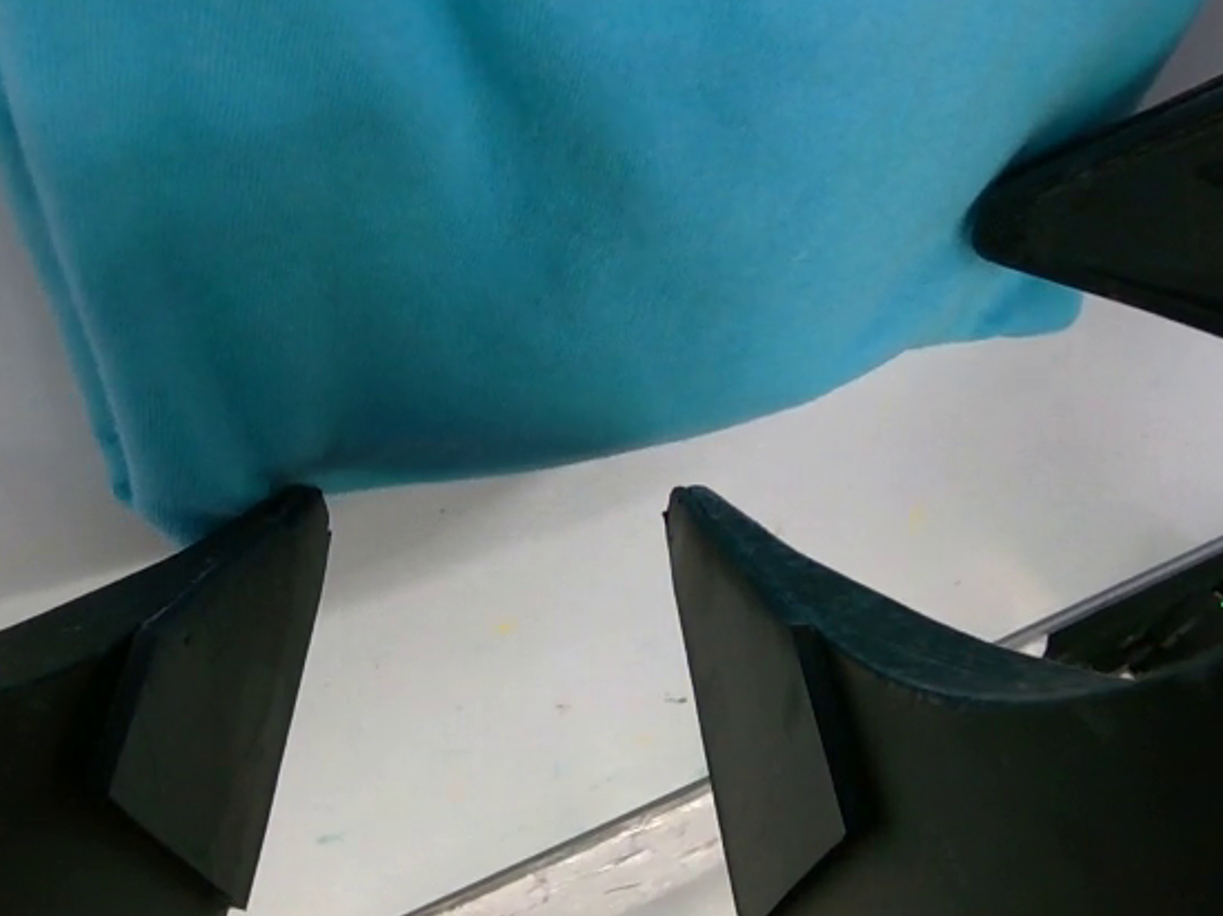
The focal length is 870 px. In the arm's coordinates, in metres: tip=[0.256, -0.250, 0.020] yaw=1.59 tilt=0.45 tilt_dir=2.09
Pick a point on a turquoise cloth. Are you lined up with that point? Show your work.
Turquoise cloth: at (416, 170)
Going straight down, the gripper lands at: (477, 478)
Offset right in the image ≈ -0.009 m
Offset up in the image ≈ 0.064 m
Image right, in the arm's axes = (cos(yaw), sin(yaw)) = (cos(1.59), sin(1.59)) = (-0.019, 1.000)
Image up, in the arm's axes = (-sin(yaw), cos(yaw)) = (-1.000, -0.019)
Move = offset right · image right + offset up · image up = -0.009 · (-0.019, 1.000) + 0.064 · (-1.000, -0.019) = (-0.064, -0.010) m
New position = tip + move = (0.256, -0.250) + (-0.064, -0.010) = (0.192, -0.260) m
Length of the move = √((-0.064)² + (-0.010)²) = 0.065 m
Lined up (within 0.02 m)? 0.065 ≥ 0.02, so no
